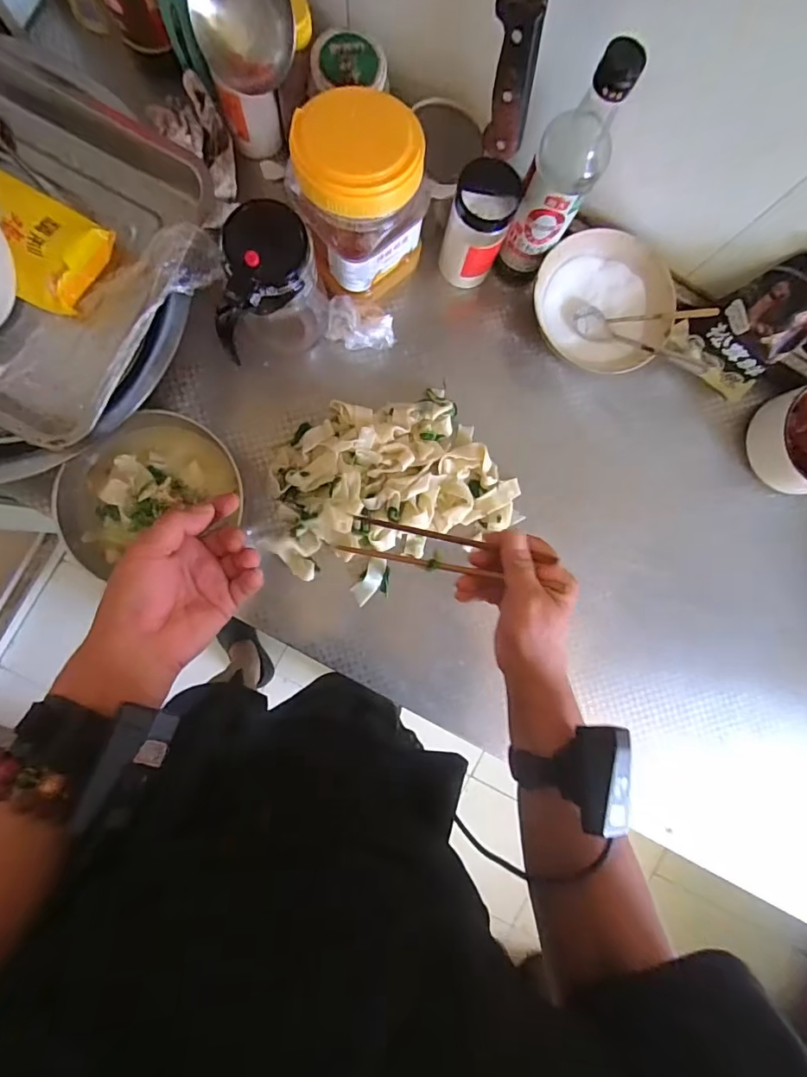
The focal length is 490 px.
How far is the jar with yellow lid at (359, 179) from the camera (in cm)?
48.8
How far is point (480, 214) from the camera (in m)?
0.498
